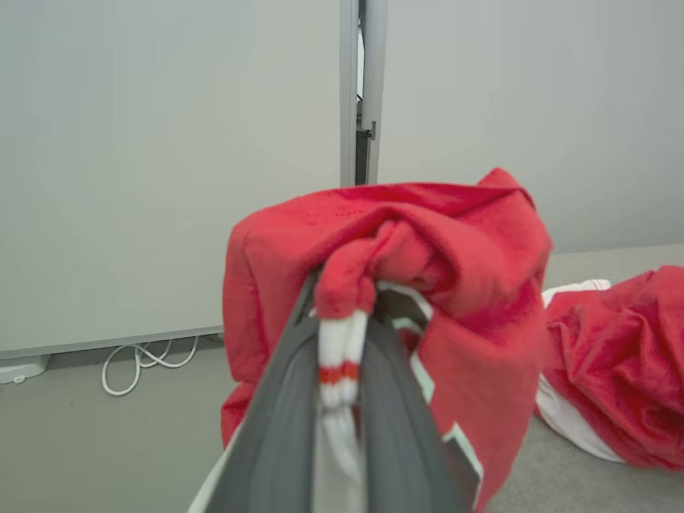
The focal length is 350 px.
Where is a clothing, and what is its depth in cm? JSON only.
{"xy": [673, 365], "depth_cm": 17.9}
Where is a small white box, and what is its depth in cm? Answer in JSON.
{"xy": [14, 369], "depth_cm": 73.9}
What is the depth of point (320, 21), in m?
0.57
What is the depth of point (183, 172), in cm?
62.9
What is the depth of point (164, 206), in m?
0.65
